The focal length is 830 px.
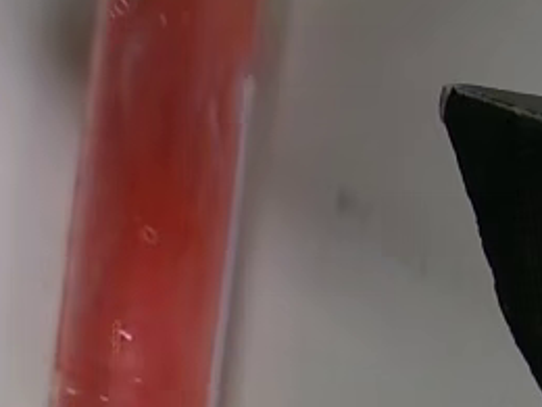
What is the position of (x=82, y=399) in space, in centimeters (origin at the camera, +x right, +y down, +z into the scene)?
(-3.0, 3.1, 13.2)

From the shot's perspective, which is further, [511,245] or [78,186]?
[78,186]

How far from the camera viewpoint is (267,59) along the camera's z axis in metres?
0.138

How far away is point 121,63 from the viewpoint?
127 millimetres

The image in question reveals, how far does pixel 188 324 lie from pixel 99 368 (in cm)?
1.6

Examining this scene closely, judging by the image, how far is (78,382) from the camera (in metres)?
0.132

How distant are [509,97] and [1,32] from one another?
0.275 feet

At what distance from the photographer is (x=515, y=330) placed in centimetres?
9.7

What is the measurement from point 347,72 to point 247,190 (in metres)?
0.025

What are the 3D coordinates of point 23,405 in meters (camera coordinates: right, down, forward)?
(-0.042, 0.034, 0.141)

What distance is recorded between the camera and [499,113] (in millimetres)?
93

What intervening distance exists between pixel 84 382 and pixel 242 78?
0.178ft

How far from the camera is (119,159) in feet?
0.420

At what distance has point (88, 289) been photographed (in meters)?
0.130

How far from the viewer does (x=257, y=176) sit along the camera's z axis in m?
0.139

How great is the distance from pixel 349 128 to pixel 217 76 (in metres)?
0.024

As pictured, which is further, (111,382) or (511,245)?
(111,382)

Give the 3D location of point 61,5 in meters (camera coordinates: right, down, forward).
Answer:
(-0.036, -0.034, 0.137)

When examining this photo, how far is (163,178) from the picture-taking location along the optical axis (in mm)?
128

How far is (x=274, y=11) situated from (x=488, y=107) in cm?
5.2

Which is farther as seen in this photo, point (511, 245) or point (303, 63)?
point (303, 63)
